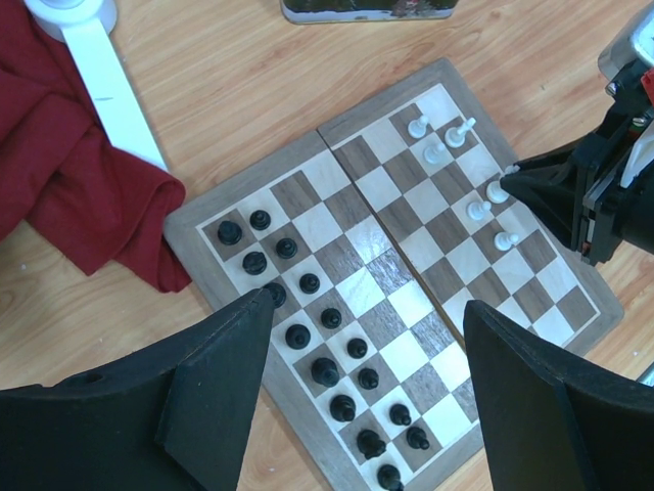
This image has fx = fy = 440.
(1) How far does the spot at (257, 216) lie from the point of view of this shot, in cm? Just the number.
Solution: 34
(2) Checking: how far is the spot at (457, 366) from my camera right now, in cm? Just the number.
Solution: 35
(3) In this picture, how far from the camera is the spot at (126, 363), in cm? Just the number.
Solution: 9
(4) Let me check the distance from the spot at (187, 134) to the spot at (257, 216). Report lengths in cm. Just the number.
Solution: 10
